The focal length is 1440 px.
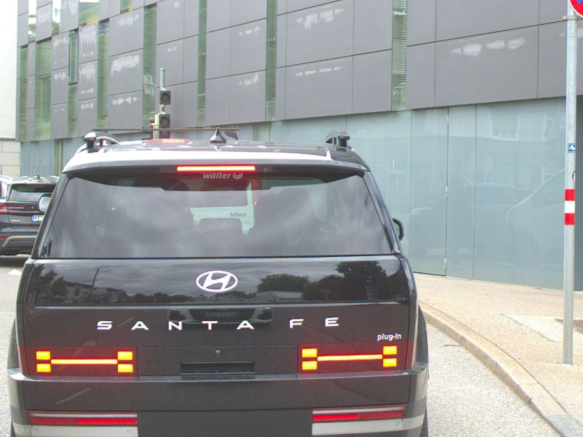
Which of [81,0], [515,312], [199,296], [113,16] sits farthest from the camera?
[81,0]

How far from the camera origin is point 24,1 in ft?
182

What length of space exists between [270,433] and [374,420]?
44 cm

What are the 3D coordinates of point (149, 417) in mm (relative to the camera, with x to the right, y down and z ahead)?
(-566, 792, 5810)

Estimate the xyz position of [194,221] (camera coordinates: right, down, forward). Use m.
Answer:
(-0.52, 0.01, 7.82)

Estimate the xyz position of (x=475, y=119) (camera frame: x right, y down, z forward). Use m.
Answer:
(2.94, -1.59, 23.07)

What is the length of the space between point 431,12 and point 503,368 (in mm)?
13835

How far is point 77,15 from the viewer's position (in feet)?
146

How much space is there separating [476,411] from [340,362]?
3.95 m

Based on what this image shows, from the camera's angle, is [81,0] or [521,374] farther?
[81,0]

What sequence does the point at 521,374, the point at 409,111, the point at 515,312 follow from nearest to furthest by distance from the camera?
the point at 521,374, the point at 515,312, the point at 409,111

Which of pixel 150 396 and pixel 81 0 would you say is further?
pixel 81 0

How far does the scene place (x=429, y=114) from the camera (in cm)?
2444

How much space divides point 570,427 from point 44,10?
41.5 m

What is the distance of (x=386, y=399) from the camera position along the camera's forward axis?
5.87 meters

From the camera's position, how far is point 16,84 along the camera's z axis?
55.6 metres

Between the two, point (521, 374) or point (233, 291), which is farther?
point (521, 374)

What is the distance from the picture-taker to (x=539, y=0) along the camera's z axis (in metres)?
21.2

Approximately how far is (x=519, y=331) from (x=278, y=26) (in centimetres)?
1722

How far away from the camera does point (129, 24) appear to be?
39398 mm

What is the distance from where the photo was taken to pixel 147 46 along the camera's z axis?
3806 cm

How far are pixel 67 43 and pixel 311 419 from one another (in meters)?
40.3

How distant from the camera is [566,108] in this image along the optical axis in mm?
20838
